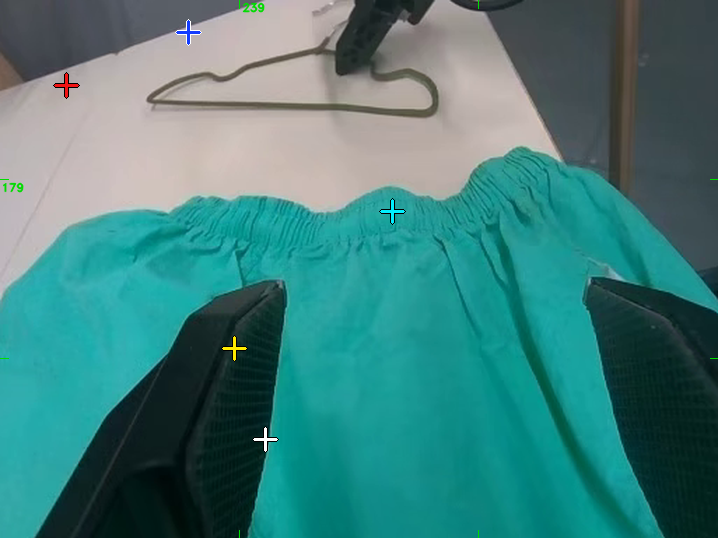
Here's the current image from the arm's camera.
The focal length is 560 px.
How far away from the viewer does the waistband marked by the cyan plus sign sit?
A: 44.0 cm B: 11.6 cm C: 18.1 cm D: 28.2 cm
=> D
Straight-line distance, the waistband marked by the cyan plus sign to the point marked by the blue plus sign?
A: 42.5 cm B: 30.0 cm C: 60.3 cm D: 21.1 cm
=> A
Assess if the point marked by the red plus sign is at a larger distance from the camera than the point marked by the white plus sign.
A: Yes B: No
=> A
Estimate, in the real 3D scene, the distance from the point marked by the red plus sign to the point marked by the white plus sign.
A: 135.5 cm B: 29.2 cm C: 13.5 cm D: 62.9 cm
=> D
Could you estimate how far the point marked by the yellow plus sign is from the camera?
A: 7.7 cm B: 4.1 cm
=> A
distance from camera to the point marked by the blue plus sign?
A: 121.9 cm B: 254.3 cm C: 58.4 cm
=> C
